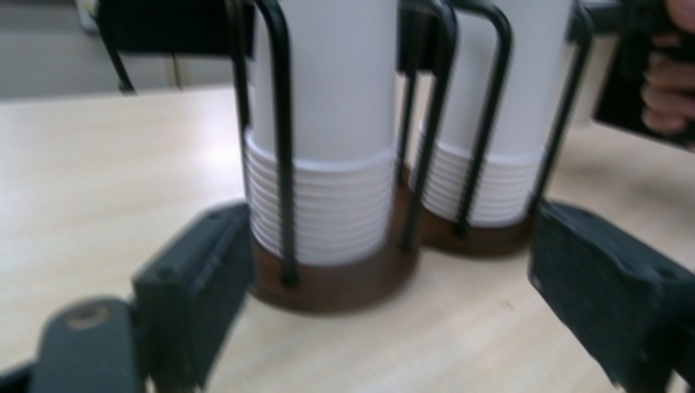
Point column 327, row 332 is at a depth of 16 cm.
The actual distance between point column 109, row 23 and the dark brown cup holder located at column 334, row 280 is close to 96 cm.
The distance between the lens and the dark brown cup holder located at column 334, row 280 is 18 cm.
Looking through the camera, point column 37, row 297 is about 17 cm away.
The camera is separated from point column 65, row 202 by 24 cm.
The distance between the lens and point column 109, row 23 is 85 cm.
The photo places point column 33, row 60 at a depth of 120 cm.
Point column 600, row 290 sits 7 cm from the camera.
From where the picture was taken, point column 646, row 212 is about 27 cm away.
